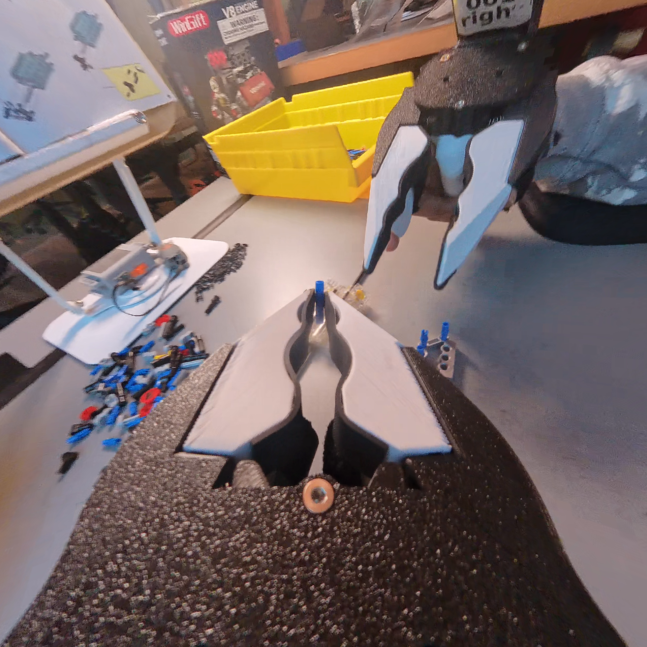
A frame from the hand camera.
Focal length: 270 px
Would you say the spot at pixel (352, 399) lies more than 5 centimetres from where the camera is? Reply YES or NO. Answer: YES
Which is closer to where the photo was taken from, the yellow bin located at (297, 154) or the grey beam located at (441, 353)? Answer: The grey beam
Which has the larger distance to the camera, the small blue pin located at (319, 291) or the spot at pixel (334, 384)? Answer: The spot at pixel (334, 384)
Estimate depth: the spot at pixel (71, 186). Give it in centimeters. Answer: 143.9 centimetres
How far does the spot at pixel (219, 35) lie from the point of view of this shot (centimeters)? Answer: 48.1 centimetres
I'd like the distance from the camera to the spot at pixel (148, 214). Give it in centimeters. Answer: 37.1 centimetres
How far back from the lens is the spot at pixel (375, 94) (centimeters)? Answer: 45.4 centimetres
